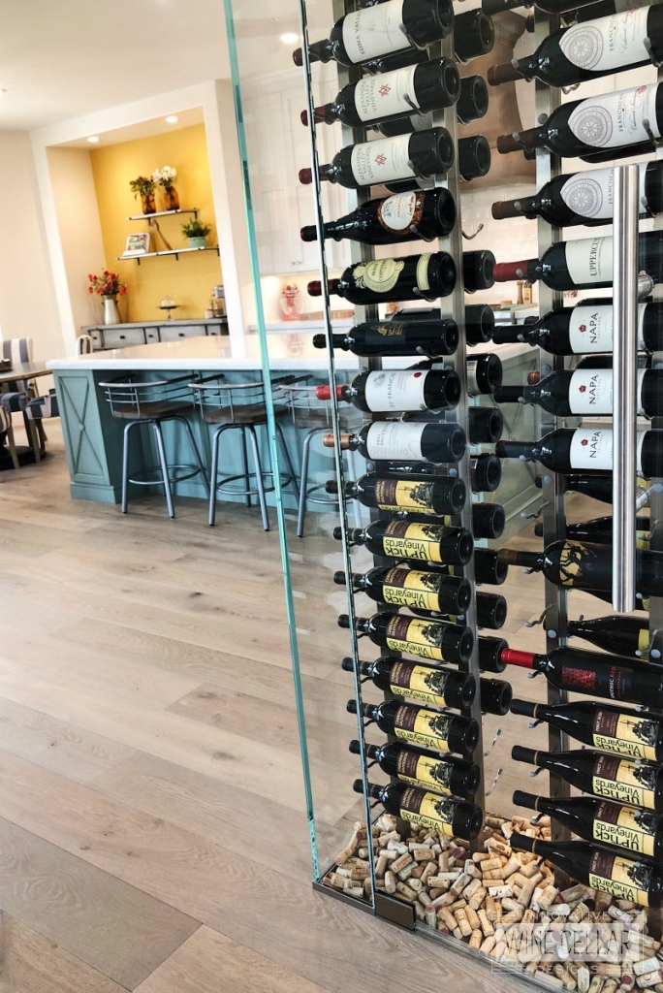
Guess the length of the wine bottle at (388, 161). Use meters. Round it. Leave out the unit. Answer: 0.3
